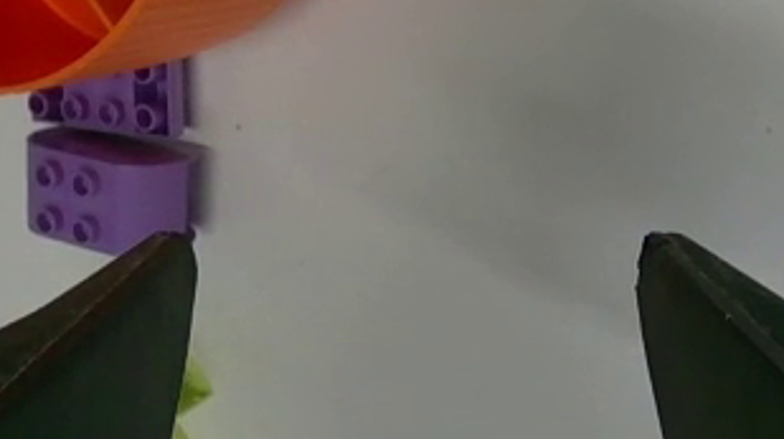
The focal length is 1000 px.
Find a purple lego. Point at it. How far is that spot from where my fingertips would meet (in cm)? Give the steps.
Where the fingertips would meet: at (413, 256), depth ≈ 14.9 cm
Purple lego: at (105, 194), depth ≈ 32.0 cm
Forward = object depth - fingertip depth = 32.0 - 14.9 = 17.1 cm
Right of the fingertips ≈ -10.2 cm
Down from the fingertips ≈ 0.5 cm
Distance = √(forward² + right² + down²) = √(17.1² + (-10.2)² + 0.5²) = 19.9 cm
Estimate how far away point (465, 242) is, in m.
0.310
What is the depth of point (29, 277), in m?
0.394
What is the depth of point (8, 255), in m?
0.397
